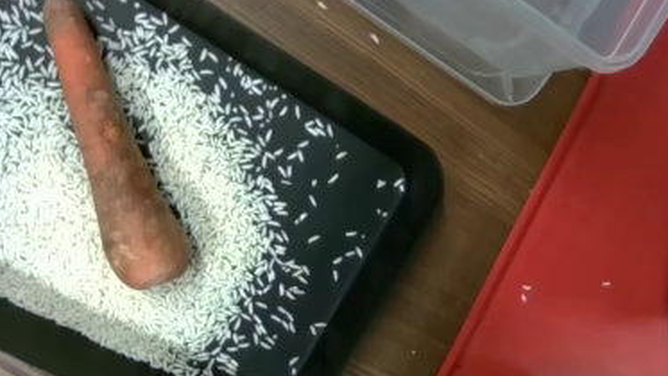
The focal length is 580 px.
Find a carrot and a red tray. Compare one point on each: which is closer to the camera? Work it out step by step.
Carrot: pixel (142, 233), depth: about 27.1 cm
Red tray: pixel (588, 342), depth: about 37.5 cm
Compare the depths: 27.1 < 37.5
Answer: carrot
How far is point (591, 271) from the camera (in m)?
0.370
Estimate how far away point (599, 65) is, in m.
0.246
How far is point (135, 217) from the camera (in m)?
0.271
